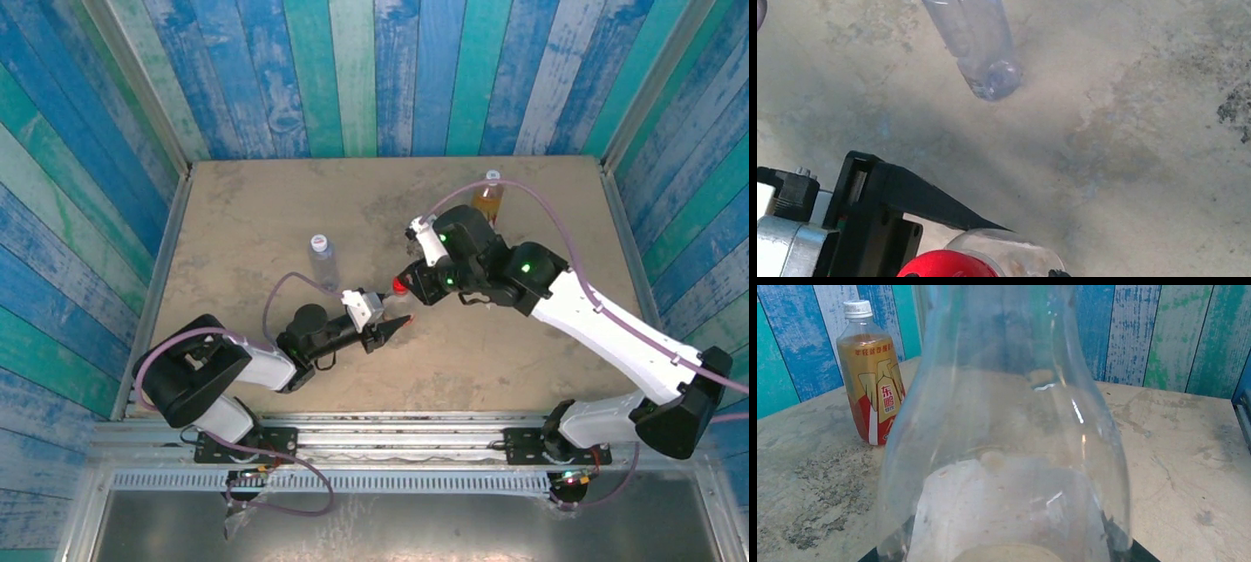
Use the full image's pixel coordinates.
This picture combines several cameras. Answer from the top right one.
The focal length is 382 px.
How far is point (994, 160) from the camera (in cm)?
37.3
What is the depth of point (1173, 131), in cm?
33.9
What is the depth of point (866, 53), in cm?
45.3
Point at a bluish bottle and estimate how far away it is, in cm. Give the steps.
Pixel: (967, 19)
Edges: (934, 22), (1002, 5)
Apparent size = √((1002 - 934)² + (22 - 5)²) = 70 px
Real size ≈ 5.3 cm
Depth = focal length × real size / apparent size = 382 × 5.3 / 70 = 28.9 cm
